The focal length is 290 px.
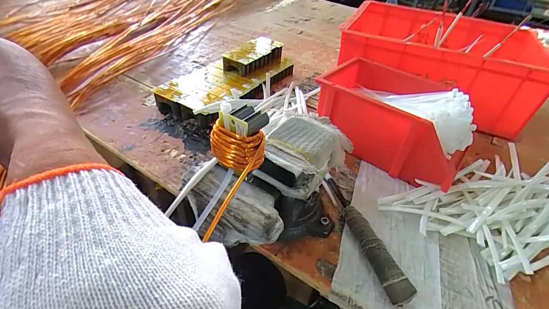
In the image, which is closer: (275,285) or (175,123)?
(275,285)

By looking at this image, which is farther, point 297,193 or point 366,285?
point 366,285

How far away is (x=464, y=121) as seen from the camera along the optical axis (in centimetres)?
43.7

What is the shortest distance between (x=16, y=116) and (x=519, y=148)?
2.453ft

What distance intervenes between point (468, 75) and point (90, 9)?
1215 mm

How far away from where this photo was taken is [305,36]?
100.9 cm

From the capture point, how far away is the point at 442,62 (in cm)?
56.9

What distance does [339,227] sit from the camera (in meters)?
0.405

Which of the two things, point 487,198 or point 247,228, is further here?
point 487,198

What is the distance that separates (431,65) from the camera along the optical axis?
582 mm

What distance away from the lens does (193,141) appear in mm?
523

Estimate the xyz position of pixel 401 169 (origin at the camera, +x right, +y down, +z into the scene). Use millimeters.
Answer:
(203, 24, 470)

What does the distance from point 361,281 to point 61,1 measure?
1.452 metres

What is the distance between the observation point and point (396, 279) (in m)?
0.320

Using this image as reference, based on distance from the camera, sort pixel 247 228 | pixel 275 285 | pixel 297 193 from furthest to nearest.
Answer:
1. pixel 275 285
2. pixel 297 193
3. pixel 247 228

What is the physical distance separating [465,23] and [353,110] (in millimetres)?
614

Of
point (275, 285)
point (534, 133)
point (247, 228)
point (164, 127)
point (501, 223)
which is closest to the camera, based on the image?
point (247, 228)

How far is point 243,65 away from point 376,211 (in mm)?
411

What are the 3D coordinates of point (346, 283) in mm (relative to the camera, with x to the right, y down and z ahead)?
(84, 151, 343)

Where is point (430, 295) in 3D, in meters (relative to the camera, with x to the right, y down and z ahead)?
(0.179, 0.161, 0.337)

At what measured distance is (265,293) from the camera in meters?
0.505

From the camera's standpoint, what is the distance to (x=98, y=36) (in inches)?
33.71

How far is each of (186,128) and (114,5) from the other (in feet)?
3.320
